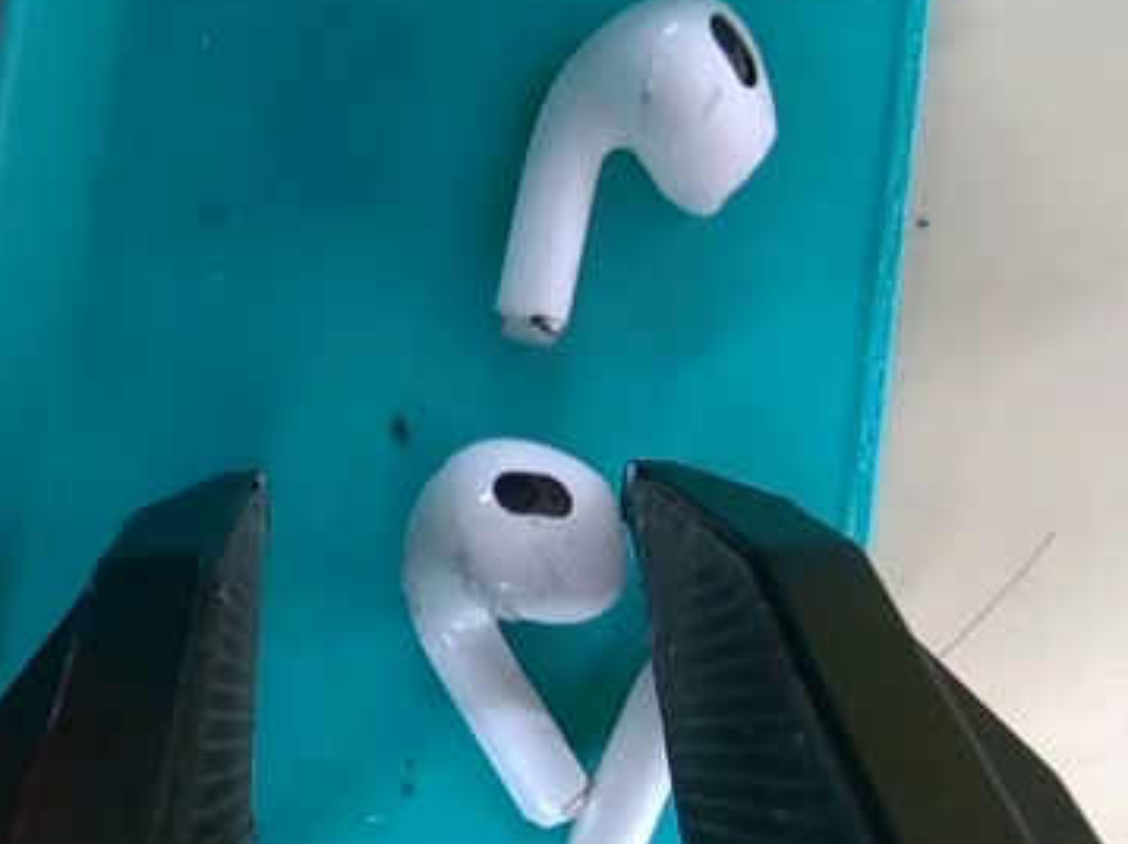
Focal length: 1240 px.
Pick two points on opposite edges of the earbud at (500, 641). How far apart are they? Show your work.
Physical size ≈ 3.0 cm
Edge pixels: (482, 749), (533, 444)
Size in the image = √((533 − 482)² + (749 − 444)²) = 309 px
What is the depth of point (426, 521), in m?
0.11
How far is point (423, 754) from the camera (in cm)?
12.2
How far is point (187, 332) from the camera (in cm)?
12.2
